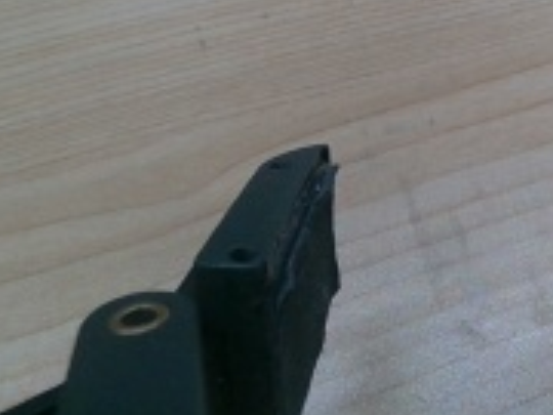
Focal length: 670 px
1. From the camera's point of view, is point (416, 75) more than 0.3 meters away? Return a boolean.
false
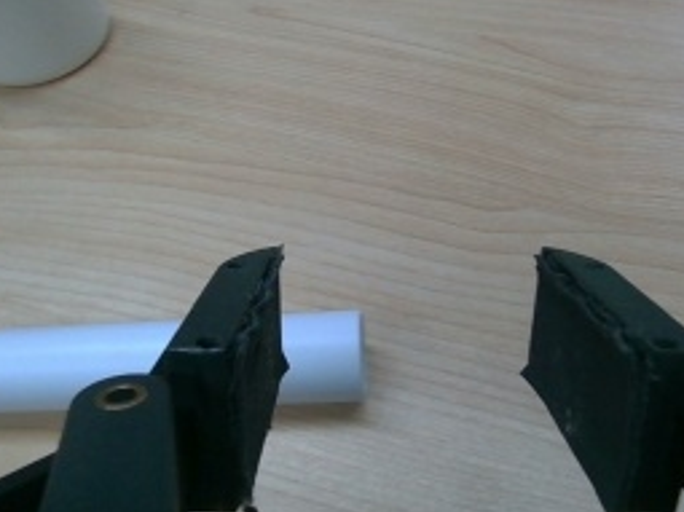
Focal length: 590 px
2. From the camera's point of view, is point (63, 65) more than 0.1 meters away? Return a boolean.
true
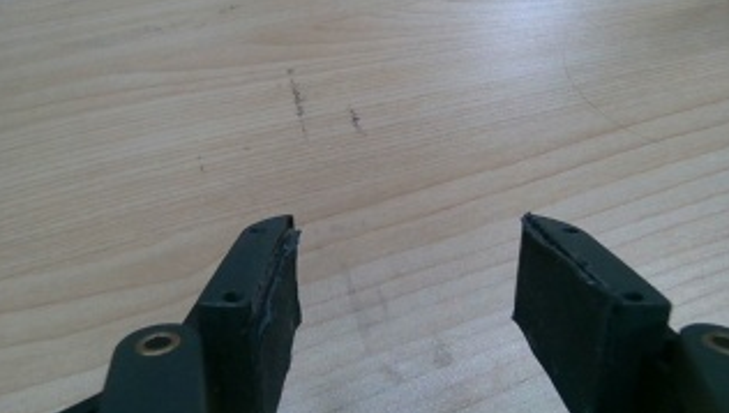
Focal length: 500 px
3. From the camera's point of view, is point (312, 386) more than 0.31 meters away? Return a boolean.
false
